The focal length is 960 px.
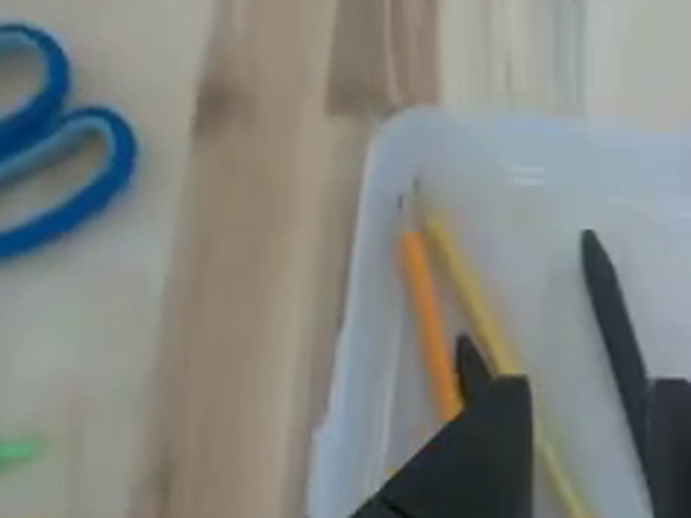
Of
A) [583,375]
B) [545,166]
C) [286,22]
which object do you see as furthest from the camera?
[286,22]

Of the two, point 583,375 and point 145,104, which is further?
point 145,104

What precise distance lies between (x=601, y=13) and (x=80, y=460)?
0.226 metres

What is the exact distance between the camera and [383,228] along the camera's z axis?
0.306m

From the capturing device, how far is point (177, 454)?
0.295 m

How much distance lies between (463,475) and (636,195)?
24.6cm

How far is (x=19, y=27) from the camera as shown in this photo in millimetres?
334

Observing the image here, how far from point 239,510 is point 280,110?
130mm

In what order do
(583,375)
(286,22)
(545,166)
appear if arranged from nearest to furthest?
1. (583,375)
2. (545,166)
3. (286,22)

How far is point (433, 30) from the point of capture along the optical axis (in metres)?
0.333

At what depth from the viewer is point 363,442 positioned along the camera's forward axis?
290 millimetres

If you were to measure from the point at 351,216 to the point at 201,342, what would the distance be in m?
0.061

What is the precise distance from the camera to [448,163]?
1.019 ft

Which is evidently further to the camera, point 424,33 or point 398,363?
point 424,33

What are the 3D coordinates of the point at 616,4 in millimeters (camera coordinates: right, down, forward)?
(97, -92, 332)

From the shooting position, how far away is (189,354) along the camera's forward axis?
0.997 ft

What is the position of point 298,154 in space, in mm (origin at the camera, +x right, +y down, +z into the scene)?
(-14, -35, 322)

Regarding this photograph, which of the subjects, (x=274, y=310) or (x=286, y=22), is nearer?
(x=274, y=310)

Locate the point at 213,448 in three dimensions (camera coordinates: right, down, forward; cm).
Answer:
(-3.8, 5.6, 29.4)

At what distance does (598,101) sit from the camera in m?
0.321

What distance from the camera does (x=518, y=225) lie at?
1.002ft

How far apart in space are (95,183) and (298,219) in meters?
0.063

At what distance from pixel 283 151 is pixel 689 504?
251mm
